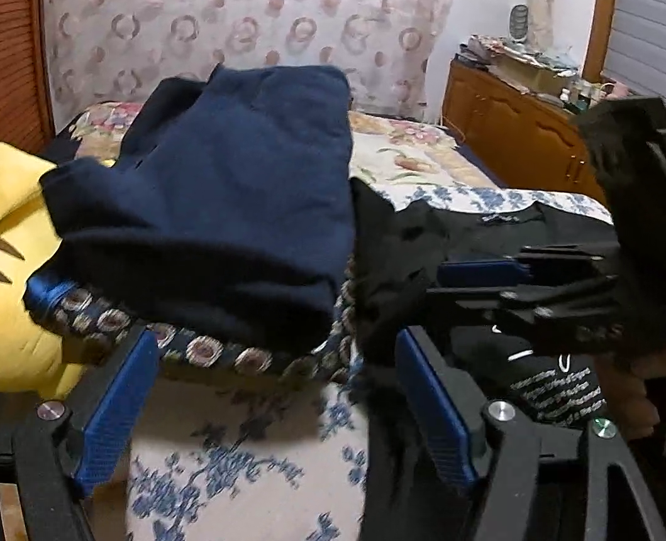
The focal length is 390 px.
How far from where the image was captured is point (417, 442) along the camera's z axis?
7.77 inches

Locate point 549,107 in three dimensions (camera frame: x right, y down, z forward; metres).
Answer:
(0.973, -0.670, 1.406)

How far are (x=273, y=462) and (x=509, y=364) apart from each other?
0.555 ft

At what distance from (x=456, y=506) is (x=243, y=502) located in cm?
11.0

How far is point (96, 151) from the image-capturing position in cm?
86.1

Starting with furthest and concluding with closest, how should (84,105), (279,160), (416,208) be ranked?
1. (84,105)
2. (416,208)
3. (279,160)

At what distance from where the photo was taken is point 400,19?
5.681 ft

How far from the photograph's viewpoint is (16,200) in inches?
14.07

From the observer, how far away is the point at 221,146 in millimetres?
255

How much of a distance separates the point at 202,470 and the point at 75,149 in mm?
1000

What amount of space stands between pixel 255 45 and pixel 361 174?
1149 mm

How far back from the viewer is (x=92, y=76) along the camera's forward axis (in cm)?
151.1

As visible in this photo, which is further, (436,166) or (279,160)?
(436,166)

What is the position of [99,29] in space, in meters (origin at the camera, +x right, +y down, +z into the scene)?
(-1.097, -1.164, 1.369)

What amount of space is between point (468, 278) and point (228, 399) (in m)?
0.150

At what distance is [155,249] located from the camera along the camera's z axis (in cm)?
16.1

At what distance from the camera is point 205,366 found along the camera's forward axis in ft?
0.550

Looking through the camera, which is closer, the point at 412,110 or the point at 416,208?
the point at 416,208

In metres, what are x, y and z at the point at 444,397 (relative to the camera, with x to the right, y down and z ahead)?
(0.026, 0.029, 0.084)

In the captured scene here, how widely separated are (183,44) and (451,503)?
2000mm

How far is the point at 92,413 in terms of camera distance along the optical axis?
67 mm

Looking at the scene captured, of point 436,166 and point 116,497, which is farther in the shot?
point 436,166

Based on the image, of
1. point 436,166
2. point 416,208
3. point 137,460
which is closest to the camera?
point 137,460
